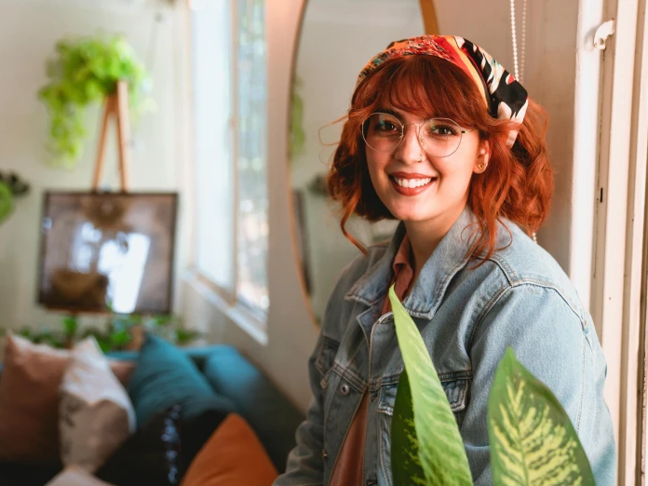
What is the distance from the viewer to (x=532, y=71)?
43.7 inches

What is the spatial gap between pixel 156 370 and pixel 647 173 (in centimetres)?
187

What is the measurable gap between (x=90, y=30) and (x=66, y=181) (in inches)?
39.5

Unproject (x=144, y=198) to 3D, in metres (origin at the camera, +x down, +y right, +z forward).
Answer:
(-0.25, -1.03, 3.86)

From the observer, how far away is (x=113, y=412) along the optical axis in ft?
6.83

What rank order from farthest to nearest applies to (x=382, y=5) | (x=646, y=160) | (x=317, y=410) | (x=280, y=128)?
1. (x=280, y=128)
2. (x=382, y=5)
3. (x=317, y=410)
4. (x=646, y=160)

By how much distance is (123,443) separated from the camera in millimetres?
1945

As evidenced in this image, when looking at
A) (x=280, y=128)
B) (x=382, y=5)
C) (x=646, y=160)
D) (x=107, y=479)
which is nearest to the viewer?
(x=646, y=160)

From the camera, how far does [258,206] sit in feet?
10.1

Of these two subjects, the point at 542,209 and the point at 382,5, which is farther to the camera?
the point at 382,5

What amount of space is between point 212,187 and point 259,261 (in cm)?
125

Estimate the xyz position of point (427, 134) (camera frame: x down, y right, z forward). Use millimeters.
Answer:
(-156, 149, 958)

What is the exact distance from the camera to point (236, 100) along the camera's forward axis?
3.40 meters

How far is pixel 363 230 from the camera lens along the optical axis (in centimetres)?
161

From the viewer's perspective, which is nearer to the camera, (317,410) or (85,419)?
(317,410)

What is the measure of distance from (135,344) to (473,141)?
110 inches

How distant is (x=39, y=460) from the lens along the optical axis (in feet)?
7.72

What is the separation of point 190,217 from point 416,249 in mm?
3835

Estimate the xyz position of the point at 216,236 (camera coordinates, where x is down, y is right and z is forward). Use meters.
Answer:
(-0.04, -0.66, 4.14)

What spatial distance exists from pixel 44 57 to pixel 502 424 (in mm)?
4628

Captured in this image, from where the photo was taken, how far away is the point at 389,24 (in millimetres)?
1476

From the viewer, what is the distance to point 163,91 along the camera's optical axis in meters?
4.64

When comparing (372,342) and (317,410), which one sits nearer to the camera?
(372,342)
